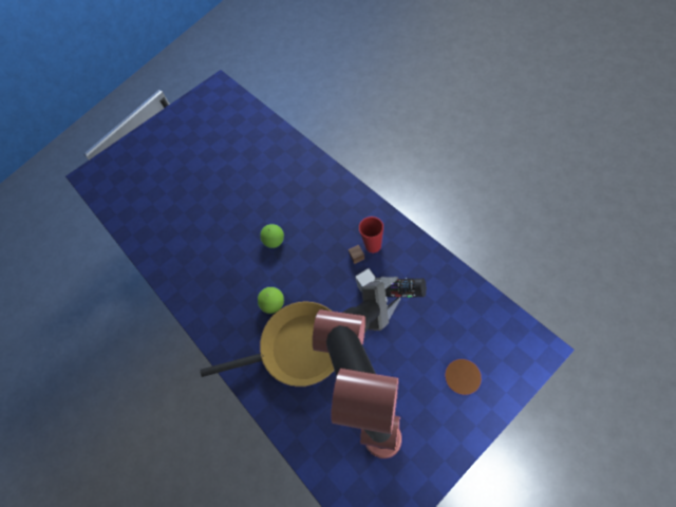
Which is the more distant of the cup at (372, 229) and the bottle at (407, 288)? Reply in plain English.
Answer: Measured from the camera, the farther of the cup at (372, 229) and the bottle at (407, 288) is the cup.
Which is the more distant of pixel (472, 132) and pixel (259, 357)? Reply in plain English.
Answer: Measured from the camera, the farther of pixel (472, 132) and pixel (259, 357) is pixel (472, 132).
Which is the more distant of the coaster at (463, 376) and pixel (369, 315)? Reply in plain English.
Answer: Measured from the camera, the farther of the coaster at (463, 376) and pixel (369, 315) is the coaster at (463, 376).
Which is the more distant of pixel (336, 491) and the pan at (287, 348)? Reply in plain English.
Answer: Measured from the camera, the farther of pixel (336, 491) and the pan at (287, 348) is the pan at (287, 348).
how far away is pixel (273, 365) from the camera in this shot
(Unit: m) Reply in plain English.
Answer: The z-distance from the camera to pixel (273, 365) is 1.26 meters.
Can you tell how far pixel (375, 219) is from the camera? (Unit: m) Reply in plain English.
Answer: Pixel (375, 219) sits 1.34 meters from the camera.
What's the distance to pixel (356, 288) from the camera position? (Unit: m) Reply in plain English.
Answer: Relative to the camera, pixel (356, 288) sits at a depth of 1.36 meters.
